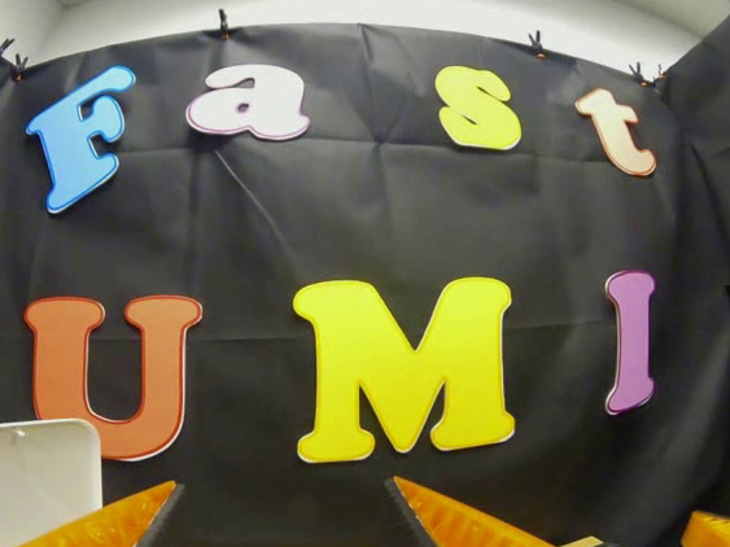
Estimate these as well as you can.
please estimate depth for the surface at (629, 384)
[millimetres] 632 millimeters
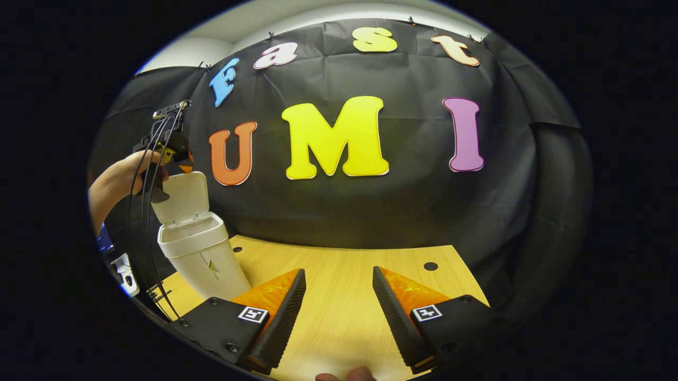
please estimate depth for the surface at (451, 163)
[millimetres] 470 millimeters
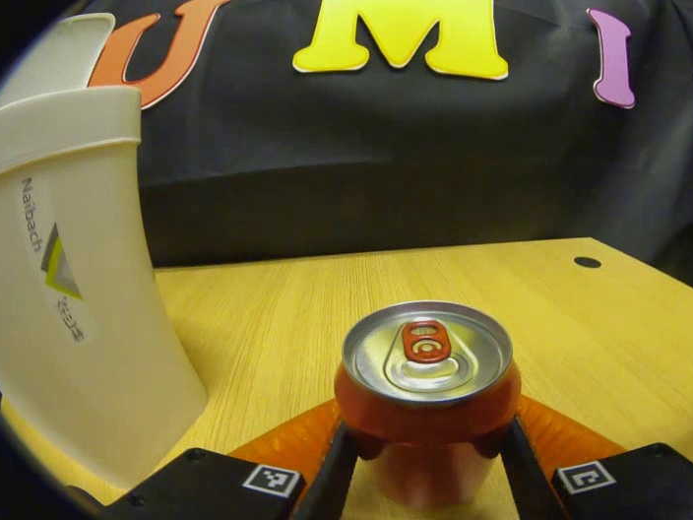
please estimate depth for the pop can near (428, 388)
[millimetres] 83 millimeters
